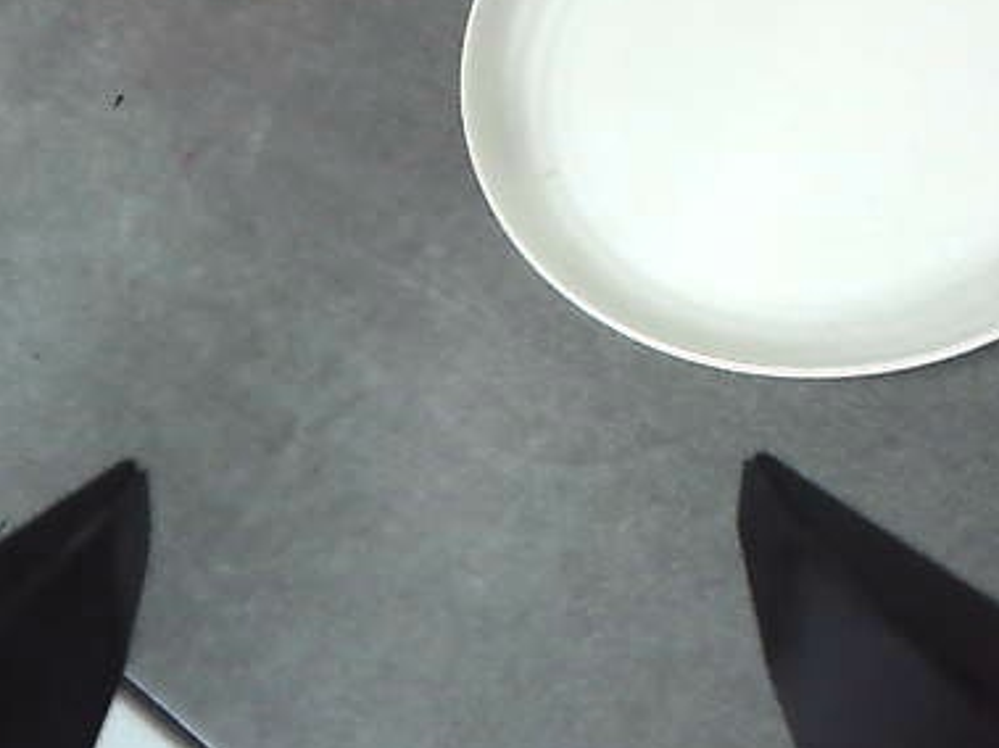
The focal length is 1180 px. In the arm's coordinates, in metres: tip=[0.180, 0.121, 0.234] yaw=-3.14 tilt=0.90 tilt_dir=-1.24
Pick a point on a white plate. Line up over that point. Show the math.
White plate: pixel (836, 69)
Spot straight below the gripper: (753, 686)
Error right in the picture ~ 0.043 m
Error up in the picture ~ 0.168 m
Picture right, in the arm's axes = (cos(yaw), sin(yaw)) = (cos(-3.14), sin(-3.14)) = (-1.000, -0.002)
Picture up, in the arm's axes = (-sin(yaw), cos(yaw)) = (0.002, -1.000)
Move = error right * picture right + error up * picture up = 0.043 * (-1.000, -0.002) + 0.168 * (0.002, -1.000) = (-0.043, -0.168) m
New position = tip + move = (0.180, 0.121) + (-0.043, -0.168) = (0.137, -0.047) m
Distance to move = sqrt((-0.043)**2 + (-0.168)**2) = 0.173 m
Lined up already (within 0.02 m)? 0.173 >= 0.02, so no
